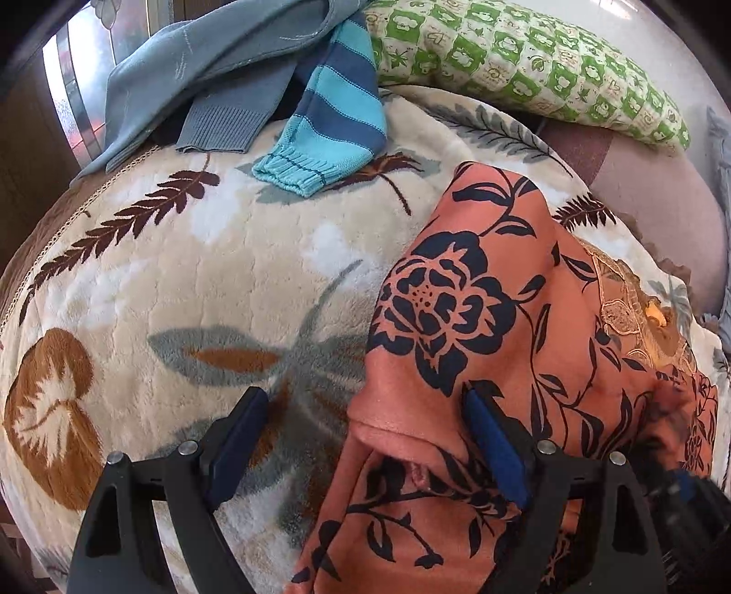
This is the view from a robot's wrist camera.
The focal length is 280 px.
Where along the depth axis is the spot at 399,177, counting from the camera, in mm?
About 189 mm.
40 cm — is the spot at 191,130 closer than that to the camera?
yes
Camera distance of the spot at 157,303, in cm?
The depth is 12.9 cm.
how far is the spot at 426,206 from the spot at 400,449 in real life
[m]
0.157 m
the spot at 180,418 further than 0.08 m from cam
yes
